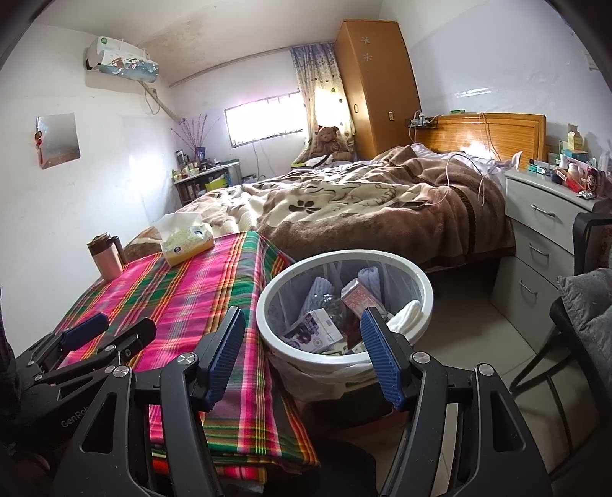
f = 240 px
- How far does the camera sit from the spot at pixel <424, 357>? Round it. Say it as you would aloud.
- eight centimetres
- For the spot at pixel <246, 197> and the spot at pixel <306, 121>, whose distance to the camera is larger?
- the spot at pixel <306, 121>
- Judging by depth only, is the spot at pixel <428, 131> nearer to the viewer than the spot at pixel <194, 168>? (yes/no)
- yes
